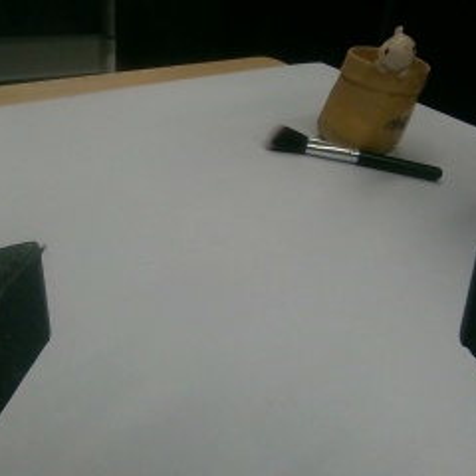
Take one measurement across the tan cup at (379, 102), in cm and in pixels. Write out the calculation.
Physical size ≈ 7.1 cm
Opposite edges: (335, 83), (410, 115)
Apparent size = √((410 − 335)² + (115 − 83)²) = 82 px
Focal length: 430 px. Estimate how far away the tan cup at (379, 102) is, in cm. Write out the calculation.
Distance from the camera = focal length × physical size / apparent size = 430 × 7.1 / 82 = 37.2 cm
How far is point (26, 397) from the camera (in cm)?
17.1
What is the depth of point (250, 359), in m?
0.201
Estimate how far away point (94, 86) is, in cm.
48.3
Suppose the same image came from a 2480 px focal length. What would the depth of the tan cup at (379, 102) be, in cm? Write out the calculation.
Distance from the camera = focal length × physical size / apparent size = 2480 × 7.1 / 82 = 214.7 cm
